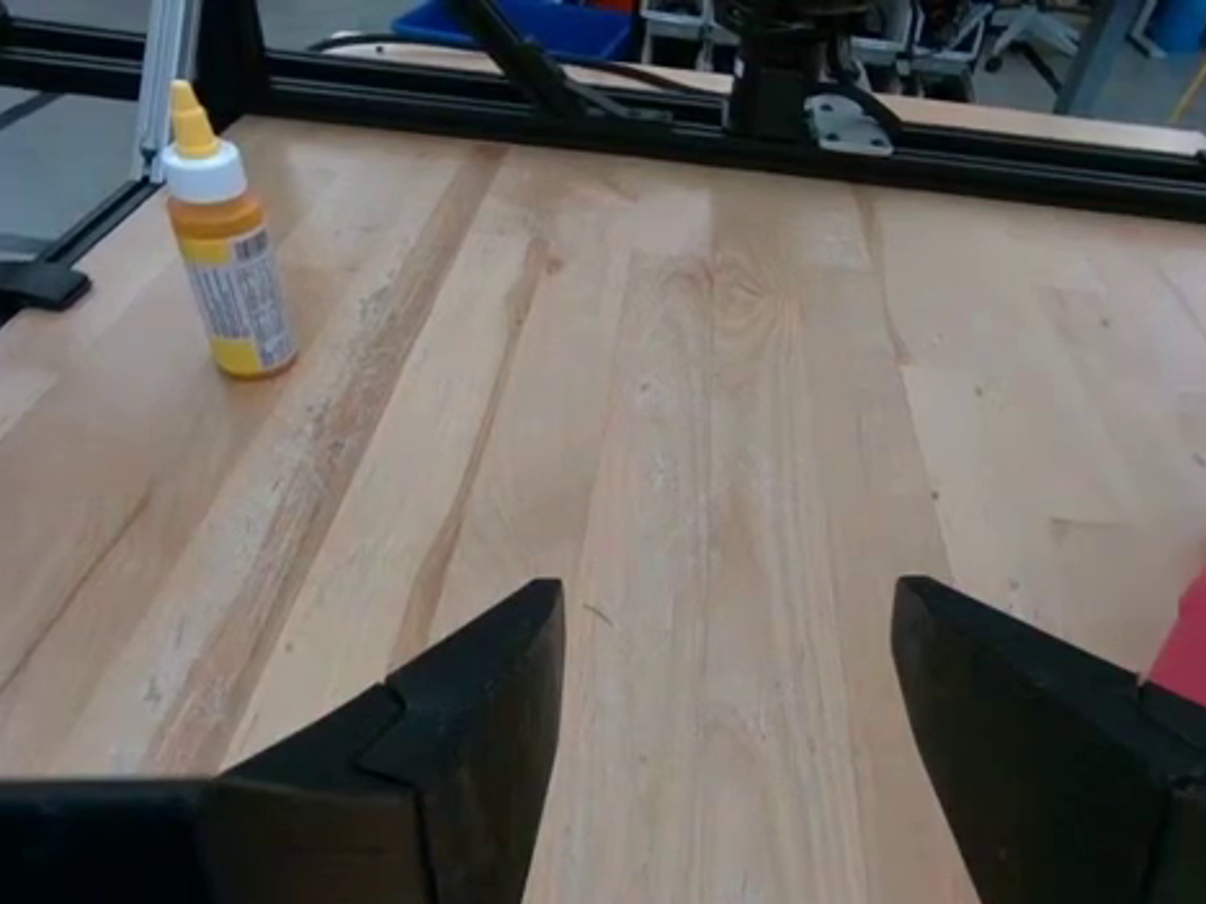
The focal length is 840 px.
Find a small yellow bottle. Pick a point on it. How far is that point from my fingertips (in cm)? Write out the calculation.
Where the fingertips would meet: pixel (727, 612), depth ≈ 10.9 cm
Small yellow bottle: pixel (215, 209), depth ≈ 31.4 cm
Ahead = object depth − fingertip depth = 31.4 − 10.9 = 20.5 cm
Right of the fingertips ≈ -17.4 cm
Down from the fingertips ≈ -11.7 cm
Total distance = √(ahead² + right² + down²) = √(20.5² + (-17.4)² + (-11.7)²) = 29.3 cm
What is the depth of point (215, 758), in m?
0.240
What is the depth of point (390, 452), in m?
0.339
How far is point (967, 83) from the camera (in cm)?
198.7
